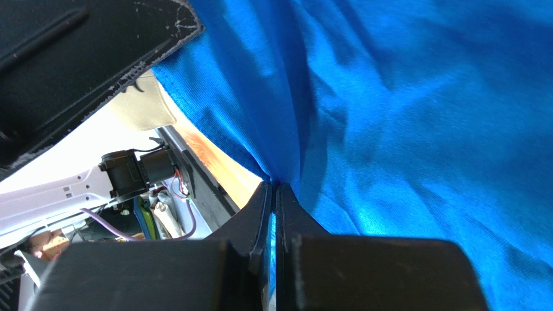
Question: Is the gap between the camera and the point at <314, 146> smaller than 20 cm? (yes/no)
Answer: Yes

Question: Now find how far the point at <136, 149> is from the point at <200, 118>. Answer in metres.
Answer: 0.483 m

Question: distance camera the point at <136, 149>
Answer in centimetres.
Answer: 54.1 cm

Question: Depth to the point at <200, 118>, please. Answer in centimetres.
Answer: 12.2 cm

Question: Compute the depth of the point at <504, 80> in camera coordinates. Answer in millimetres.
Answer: 82 mm

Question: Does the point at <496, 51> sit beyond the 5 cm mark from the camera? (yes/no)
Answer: Yes

